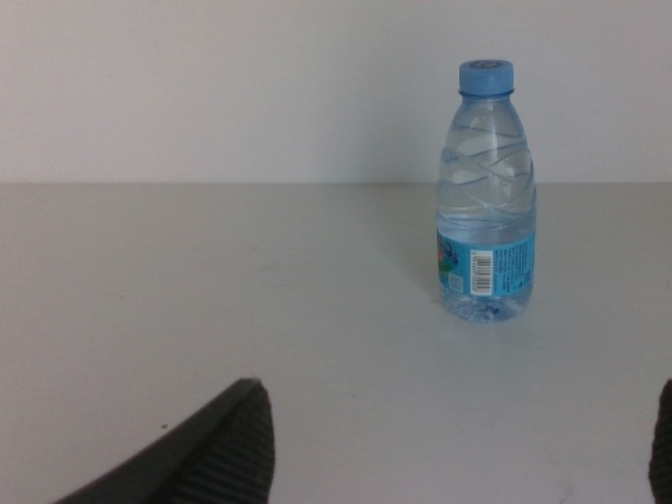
State the lateral offset of the label with respect to the gripper tips. Report lengths in meters. Positive means left. -0.025
If I'm looking through this camera, how far away is the bottle (meters)? 0.363
Horizontally speaking, is the bottle right of the tool tip? Answer yes or no. Yes
